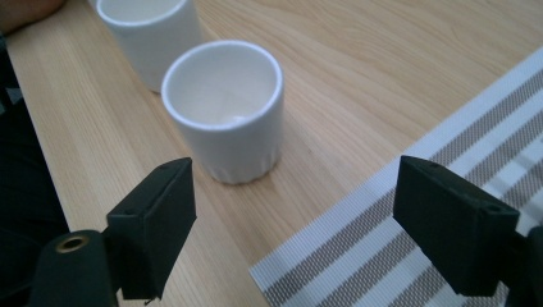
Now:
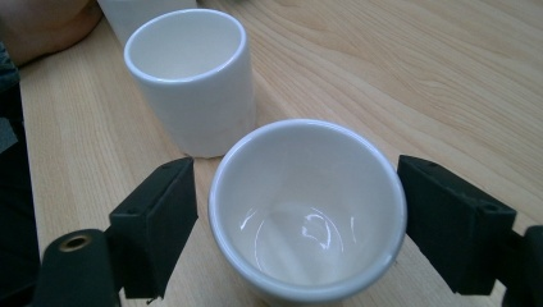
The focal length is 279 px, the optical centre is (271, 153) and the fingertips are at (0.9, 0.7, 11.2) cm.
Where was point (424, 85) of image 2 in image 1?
[345, 31]
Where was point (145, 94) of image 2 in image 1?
[117, 41]
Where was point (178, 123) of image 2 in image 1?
[144, 60]
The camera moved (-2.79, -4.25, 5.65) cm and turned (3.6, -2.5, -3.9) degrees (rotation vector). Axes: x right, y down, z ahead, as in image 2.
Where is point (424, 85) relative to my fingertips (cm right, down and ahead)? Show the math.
Same point in image 1: (345, 31)
Lens distortion: small
Without the rotation = (345, 31) rotated by (-3.6, 2.5, 3.9) degrees = (364, 56)
Parallax in x = 364 - 424 = -60 px
Pixels from centre = 364 - 271 = 93 px
Depth = (focal length * move right - pixels from centre * move ahead) / parallax = (279 * (-2.79) - 93 * 5.65) / (-60) = (-778.41 - 525.45) / (-60) = -1303.86 / (-60) = 21.7 cm
Right of the camera = (x - centre x) * depth / focal length = (424 - 271) * 21.7 / 279 = 11.9 cm
Down from the camera = (y - centre y) * depth / focal length = (85 - 153) * 21.7 / 279 = -5.3 cm
From the fingertips = (right, down, depth) - fingertips = (11.9, -5.3, 21.7) - (0.9, 0.7, 11.2) = (11.0, -6.0, 10.5) cm
Between the fingers? no
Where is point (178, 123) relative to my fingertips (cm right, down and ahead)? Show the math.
Same point in image 1: (144, 60)
Lens distortion: small
Without the rotation = (144, 60) rotated by (-3.6, 2.5, 3.9) degrees = (166, 73)
Parallax in y = 73 - 123 = -50 px
Pixels from centre = 73 - 153 = -80 px
Depth = (focal length * move down - pixels from centre * move ahead) / parallax = (279 * (-4.25) - (-80) * 5.65) / (-50) = (-1185.75 - (-452)) / (-50) = -733.75 / (-50) = 14.7 cm
Right of the camera = (x - centre x) * depth / focal length = (178 - 271) * 14.7 / 279 = -4.9 cm
Down from the camera = (y - centre y) * depth / focal length = (123 - 153) * 14.7 / 279 = -1.6 cm
From the fingertips = (right, down, depth) - fingertips = (-4.9, -1.6, 14.7) - (0.9, 0.7, 11.2) = (-5.8, -2.3, 3.5) cm
Between the fingers? no
